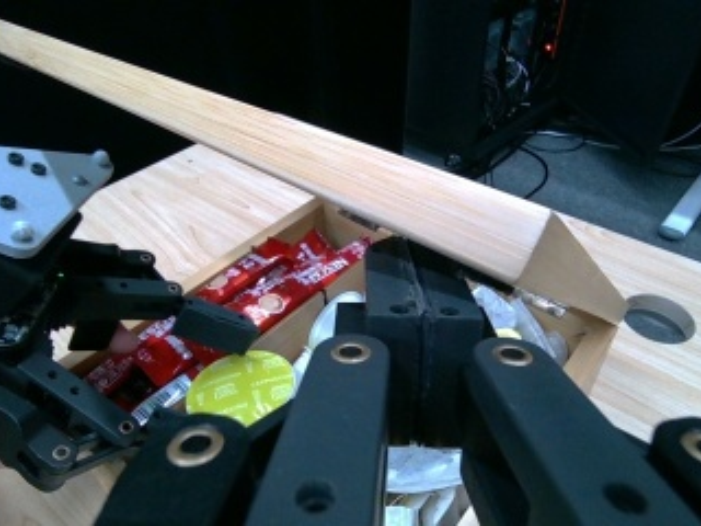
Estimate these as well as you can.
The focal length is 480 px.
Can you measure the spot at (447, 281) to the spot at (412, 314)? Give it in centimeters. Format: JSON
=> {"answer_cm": 1.6}
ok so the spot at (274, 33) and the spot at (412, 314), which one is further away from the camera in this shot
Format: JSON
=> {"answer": "spot at (274, 33)"}
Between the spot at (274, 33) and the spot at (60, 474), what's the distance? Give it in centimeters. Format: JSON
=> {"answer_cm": 116.6}
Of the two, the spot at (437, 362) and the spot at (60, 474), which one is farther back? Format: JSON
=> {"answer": "spot at (60, 474)"}
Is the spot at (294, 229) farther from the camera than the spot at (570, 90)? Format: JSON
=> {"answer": false}
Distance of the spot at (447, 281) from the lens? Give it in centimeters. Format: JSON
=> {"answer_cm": 9.2}
